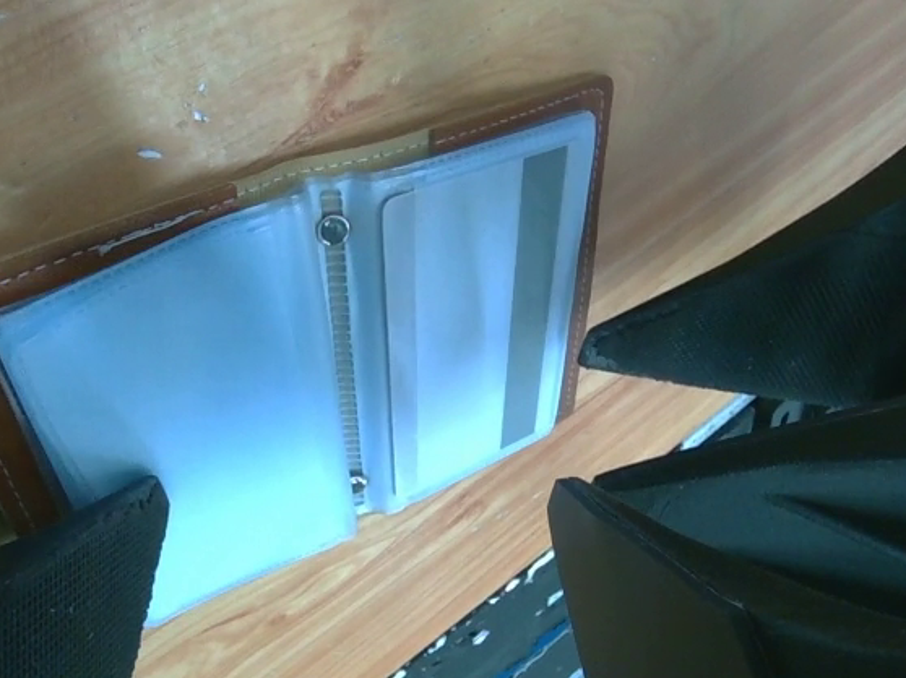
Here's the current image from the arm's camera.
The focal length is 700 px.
Would taping a card over the right half of the image leave the card holder at (294, 349) mostly uncovered? Return JSON.
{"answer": "yes"}

Suppose the lens faces north horizontally: is the card holder at (294, 349) more to the west or east of the image centre? Return JSON.
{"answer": "west"}

